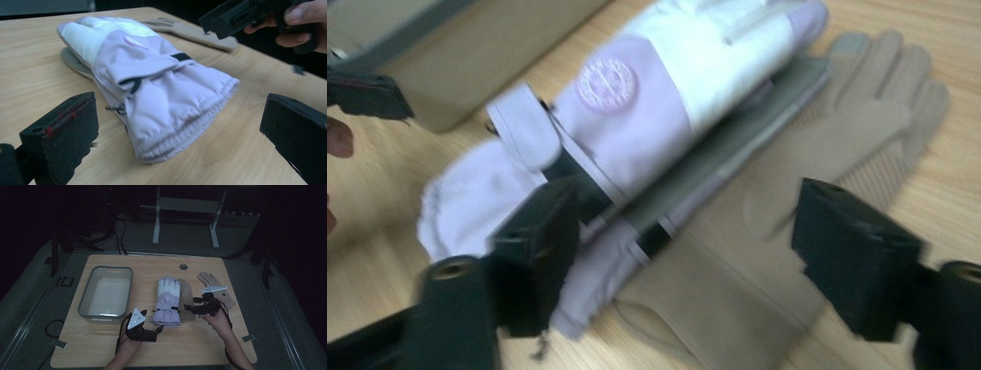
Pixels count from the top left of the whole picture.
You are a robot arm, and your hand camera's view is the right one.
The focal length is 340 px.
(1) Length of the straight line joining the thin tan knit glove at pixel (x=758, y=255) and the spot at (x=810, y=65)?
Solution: 12 centimetres
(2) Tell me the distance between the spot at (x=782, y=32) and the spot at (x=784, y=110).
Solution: 4 centimetres
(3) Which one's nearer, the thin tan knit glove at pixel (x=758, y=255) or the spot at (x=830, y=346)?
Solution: the spot at (x=830, y=346)
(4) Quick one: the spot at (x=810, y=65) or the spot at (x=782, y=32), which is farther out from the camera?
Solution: the spot at (x=810, y=65)
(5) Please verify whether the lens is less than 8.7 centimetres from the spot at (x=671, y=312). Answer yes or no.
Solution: no
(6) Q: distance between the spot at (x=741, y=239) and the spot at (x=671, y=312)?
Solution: 5 centimetres
